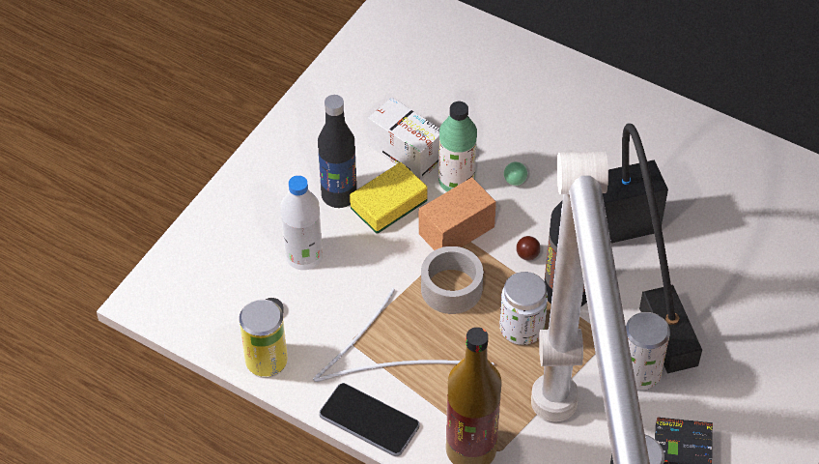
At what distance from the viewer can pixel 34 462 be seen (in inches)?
131.65

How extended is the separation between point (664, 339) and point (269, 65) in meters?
1.708

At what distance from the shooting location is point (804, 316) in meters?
2.696

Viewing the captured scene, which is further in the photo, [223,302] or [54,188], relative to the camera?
[54,188]

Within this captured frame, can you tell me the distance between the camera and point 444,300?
2.670 metres

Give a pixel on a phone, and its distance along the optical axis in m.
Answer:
(369,420), 2.573 m

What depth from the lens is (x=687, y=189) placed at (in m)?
2.851

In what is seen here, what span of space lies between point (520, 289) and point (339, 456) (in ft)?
2.921

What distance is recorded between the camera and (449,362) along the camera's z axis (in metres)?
2.637

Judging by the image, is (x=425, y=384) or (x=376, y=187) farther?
(x=376, y=187)

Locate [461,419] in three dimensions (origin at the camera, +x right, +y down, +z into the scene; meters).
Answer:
(0.073, 0.265, 2.419)

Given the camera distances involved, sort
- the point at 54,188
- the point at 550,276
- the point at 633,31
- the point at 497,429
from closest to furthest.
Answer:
the point at 497,429, the point at 550,276, the point at 633,31, the point at 54,188

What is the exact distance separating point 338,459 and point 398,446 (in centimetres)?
82.1

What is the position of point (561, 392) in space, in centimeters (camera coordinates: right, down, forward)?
(22.6, 23.9, 253.9)

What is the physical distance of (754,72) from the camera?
9.321 feet

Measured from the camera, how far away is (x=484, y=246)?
2.780 metres

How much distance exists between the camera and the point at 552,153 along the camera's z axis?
114.16 inches

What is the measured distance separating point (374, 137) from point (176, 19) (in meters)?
1.338
